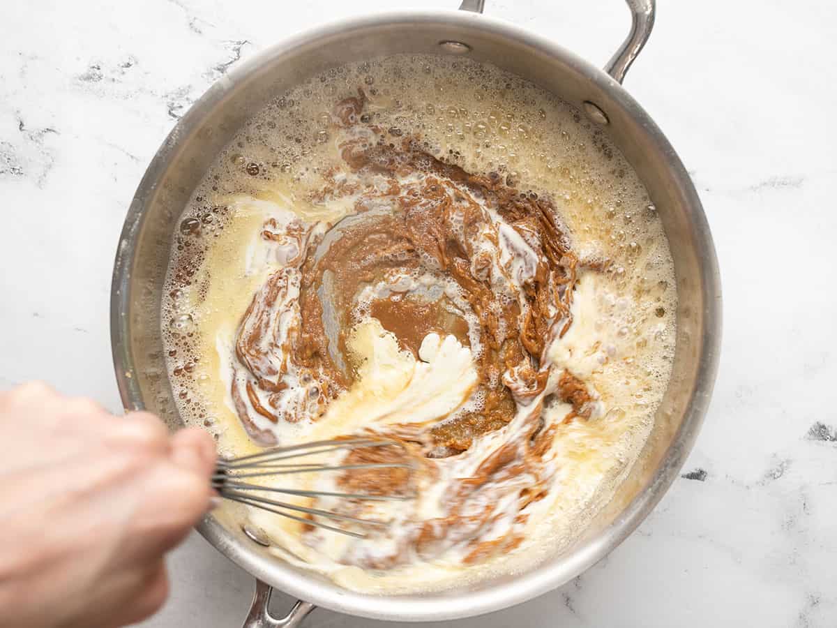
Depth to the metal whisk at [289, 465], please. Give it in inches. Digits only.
15.9
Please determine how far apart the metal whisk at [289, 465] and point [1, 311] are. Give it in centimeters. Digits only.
19.3
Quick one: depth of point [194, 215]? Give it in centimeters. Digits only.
47.7
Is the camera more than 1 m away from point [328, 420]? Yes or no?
no
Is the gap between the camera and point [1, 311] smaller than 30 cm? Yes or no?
no
